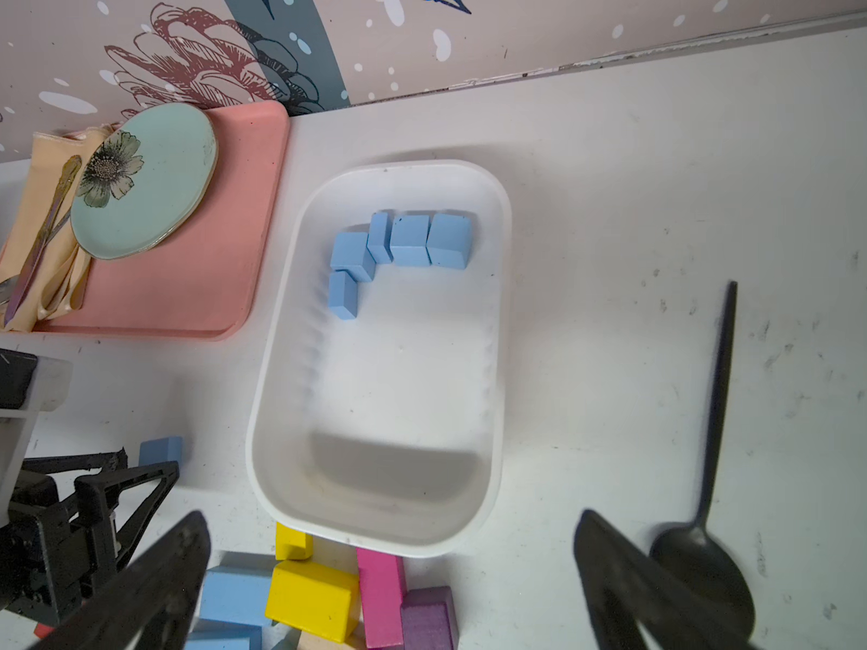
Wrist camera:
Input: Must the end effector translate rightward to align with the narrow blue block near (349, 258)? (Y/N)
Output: N
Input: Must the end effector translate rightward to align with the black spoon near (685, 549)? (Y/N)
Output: Y
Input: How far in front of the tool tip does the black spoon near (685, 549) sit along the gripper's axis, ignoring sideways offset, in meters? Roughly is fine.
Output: 0.07
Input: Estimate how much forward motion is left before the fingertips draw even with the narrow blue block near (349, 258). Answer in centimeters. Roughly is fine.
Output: 23
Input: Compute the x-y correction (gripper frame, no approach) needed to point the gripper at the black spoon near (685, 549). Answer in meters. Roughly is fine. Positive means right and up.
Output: (0.17, -0.12)
